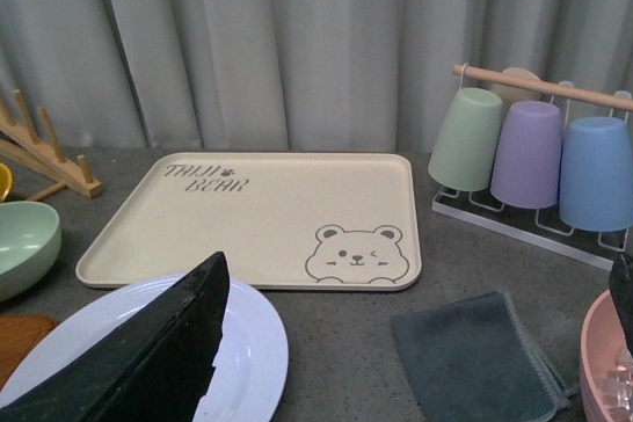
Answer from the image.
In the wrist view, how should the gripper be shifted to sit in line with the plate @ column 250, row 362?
Left 4.4 inches; down 10.8 inches

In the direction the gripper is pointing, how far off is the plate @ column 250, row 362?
6.9 inches

